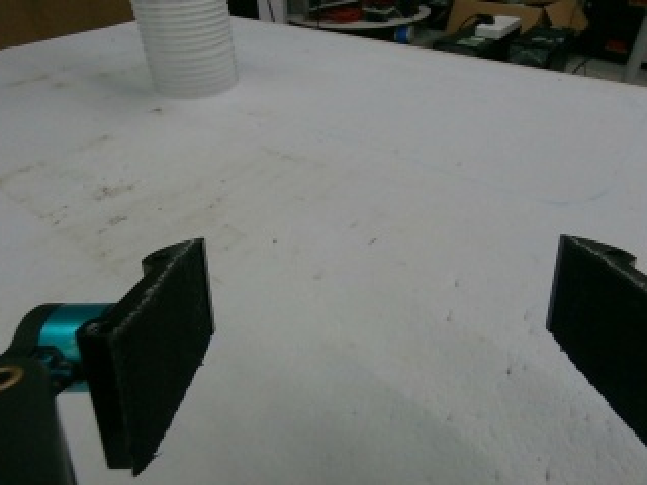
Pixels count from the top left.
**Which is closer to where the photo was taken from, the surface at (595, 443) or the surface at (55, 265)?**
the surface at (595, 443)

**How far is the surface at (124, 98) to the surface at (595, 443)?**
roughly 37.8 centimetres

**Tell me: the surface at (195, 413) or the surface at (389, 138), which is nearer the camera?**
the surface at (195, 413)

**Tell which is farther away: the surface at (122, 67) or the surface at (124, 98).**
the surface at (122, 67)

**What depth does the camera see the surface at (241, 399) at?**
roughly 14.1 centimetres

